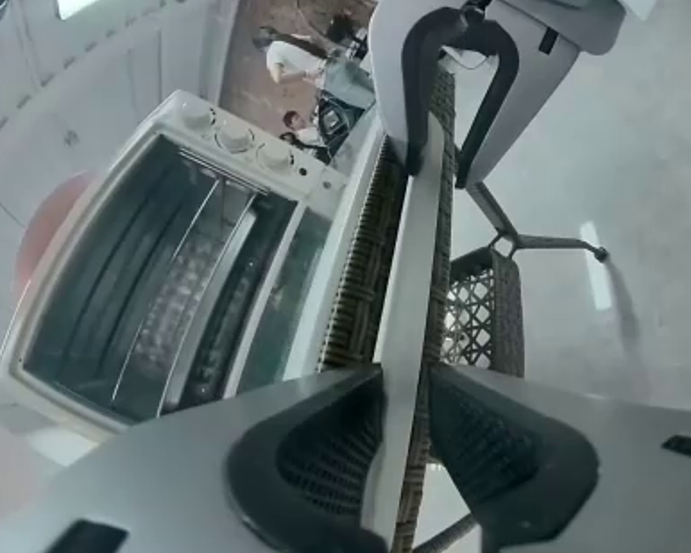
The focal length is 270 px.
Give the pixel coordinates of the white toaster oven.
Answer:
(153, 271)

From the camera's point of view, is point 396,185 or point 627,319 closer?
point 396,185

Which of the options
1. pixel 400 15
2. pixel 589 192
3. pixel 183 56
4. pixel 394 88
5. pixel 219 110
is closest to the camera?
pixel 400 15

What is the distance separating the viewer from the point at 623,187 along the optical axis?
0.452m

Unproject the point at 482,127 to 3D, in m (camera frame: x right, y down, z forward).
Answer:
(0.068, -0.075, 0.112)

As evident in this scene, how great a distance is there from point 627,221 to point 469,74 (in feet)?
6.168

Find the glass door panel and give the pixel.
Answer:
(294,294)

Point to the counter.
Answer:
(332, 269)

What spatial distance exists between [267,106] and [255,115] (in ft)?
1.178

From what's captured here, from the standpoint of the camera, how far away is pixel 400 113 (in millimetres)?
121

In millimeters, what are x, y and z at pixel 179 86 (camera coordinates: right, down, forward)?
(-2564, -2609, 3174)

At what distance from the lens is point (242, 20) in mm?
2548

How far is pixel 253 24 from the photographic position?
8.438ft

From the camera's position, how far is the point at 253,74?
3.258 metres

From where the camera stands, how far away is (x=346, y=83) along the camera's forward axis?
1795 millimetres

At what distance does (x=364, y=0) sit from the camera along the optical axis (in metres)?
2.007

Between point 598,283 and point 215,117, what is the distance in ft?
2.820

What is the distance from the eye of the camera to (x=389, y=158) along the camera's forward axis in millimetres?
149

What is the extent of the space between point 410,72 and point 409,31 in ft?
0.066

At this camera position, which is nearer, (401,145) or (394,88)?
(394,88)
